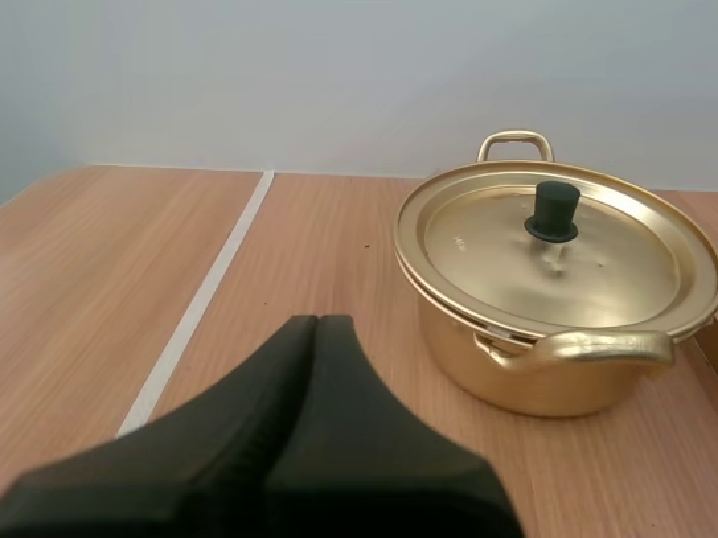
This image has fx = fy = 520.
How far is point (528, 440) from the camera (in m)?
0.254
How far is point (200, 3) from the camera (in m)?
0.424
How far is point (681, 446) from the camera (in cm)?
25.2
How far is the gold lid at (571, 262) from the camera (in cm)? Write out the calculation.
Real size ≈ 16.6 cm
Opposite edges: (422, 184), (697, 328)
Apparent size = √((697 − 422)² + (328 − 184)²) = 310 px
Depth = focal length × real size ÷ apparent size = 520 × 16.6 ÷ 310 = 27.8 cm
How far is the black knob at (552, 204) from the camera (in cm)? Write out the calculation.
Real size ≈ 3.1 cm
Opposite edges: (550, 241), (554, 181)
Apparent size = √((554 − 550)² + (241 − 181)²) = 60 px
Depth = focal length × real size ÷ apparent size = 520 × 3.1 ÷ 60 = 26.9 cm
